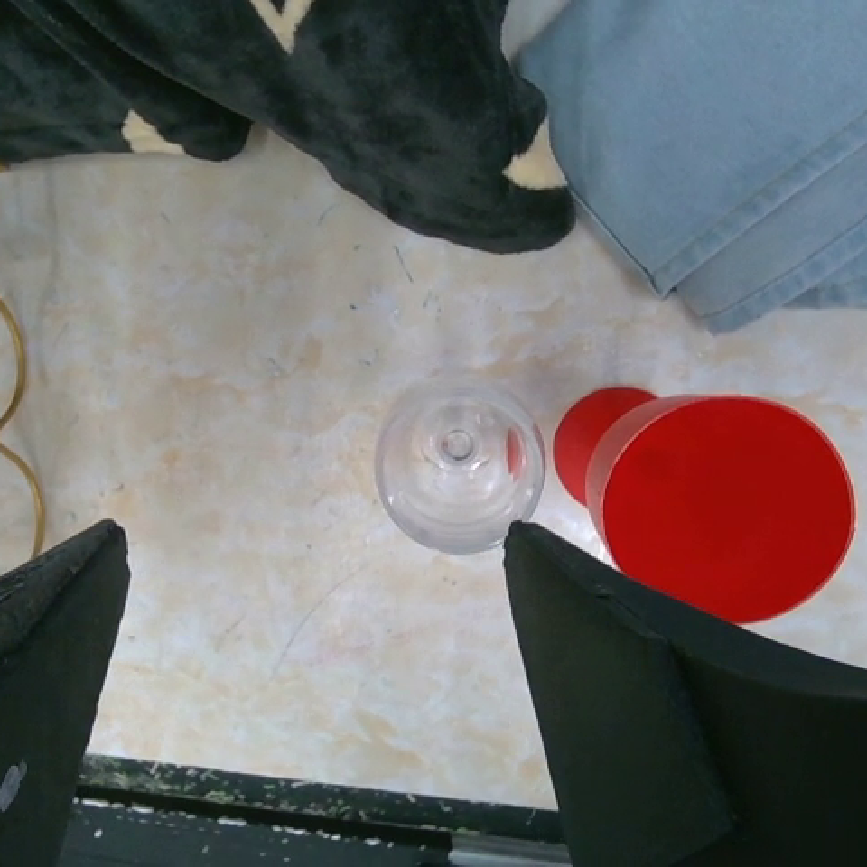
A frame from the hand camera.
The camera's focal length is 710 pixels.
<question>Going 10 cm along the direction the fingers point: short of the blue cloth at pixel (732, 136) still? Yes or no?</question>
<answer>yes</answer>
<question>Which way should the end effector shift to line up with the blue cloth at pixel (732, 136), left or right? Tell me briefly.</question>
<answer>My answer: right.</answer>
